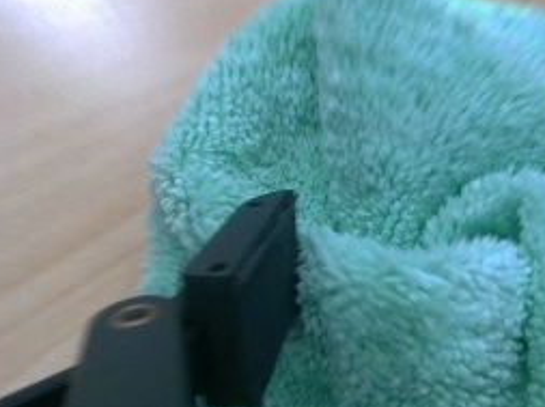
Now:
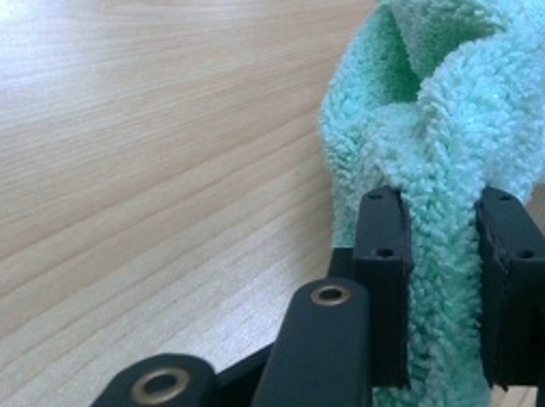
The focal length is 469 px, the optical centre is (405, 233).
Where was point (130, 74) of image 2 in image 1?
[71, 90]
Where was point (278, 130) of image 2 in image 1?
hidden
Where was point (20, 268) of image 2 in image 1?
out of view
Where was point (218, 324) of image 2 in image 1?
out of view
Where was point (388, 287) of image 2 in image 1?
on the gripper
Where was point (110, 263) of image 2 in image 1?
[8, 371]
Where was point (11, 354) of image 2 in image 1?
out of view
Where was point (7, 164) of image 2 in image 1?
out of view
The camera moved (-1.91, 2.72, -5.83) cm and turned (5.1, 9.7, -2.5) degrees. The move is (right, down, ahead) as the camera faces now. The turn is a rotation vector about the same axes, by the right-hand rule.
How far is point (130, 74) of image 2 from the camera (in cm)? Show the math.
Match in image 1: (71, 90)
Lens distortion: small
Without the rotation = (71, 90) rotated by (-5.1, -9.7, 2.5) degrees = (-48, 99)
Shift in x = -48 - 130 = -178 px
Pixels from centre = -48 - 405 = -453 px
Depth = (focal length × move right - pixels from centre × move ahead) / shift = (469 × (-1.91) - (-453) × (-5.83)) / (-178) = (-895.79 - 2640.99) / (-178) = -3536.78 / (-178) = 19.9 cm
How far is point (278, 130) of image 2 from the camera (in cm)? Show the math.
Match in image 1: hidden, so can't triangulate
Depth ≈ 20.4 cm
